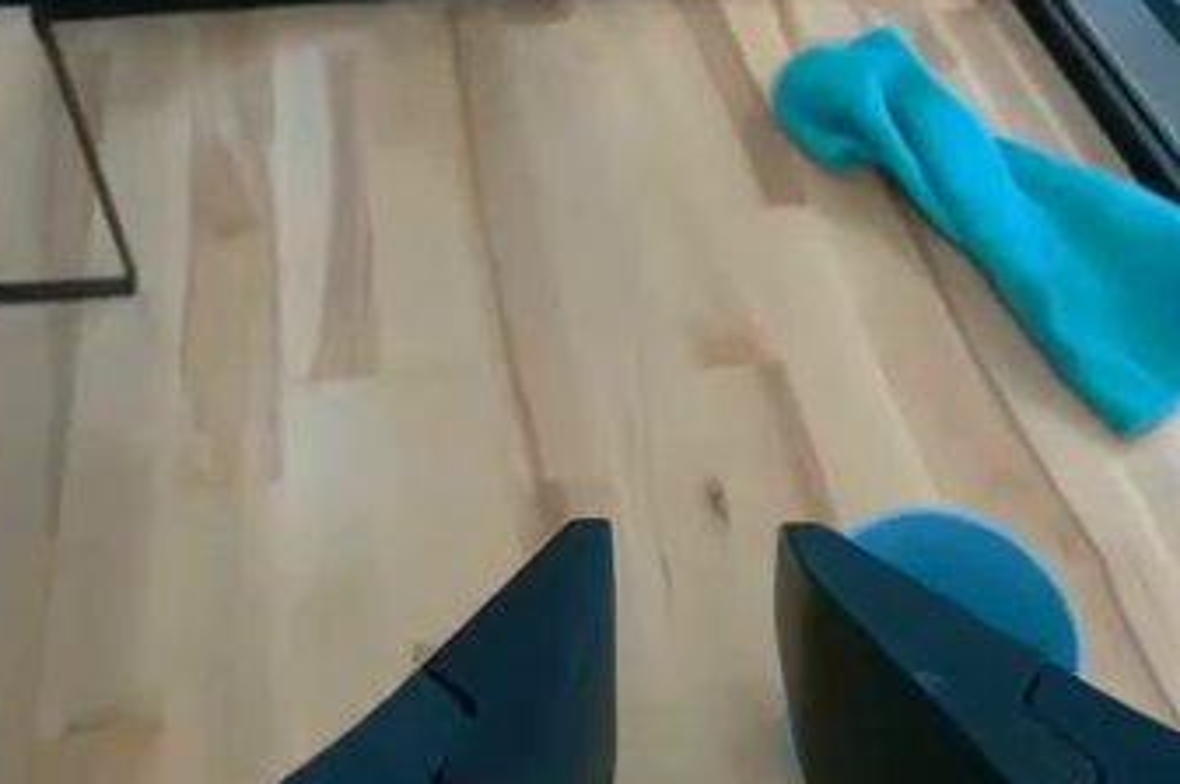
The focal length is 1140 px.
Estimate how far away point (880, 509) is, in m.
0.473
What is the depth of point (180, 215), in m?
0.552
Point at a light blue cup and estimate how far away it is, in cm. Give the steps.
Location: (936, 540)
Opposite edges: (887, 512), (1076, 625)
Size in the image = √((1076 − 887)² + (625 − 512)²) = 220 px
True size ≈ 6.5 cm
Distance from the camera = focal length × true size / size in the image = 1140 × 6.5 / 220 = 33.7 cm
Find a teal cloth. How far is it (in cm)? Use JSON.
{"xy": [1129, 288], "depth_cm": 54.0}
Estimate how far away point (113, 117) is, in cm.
59.4
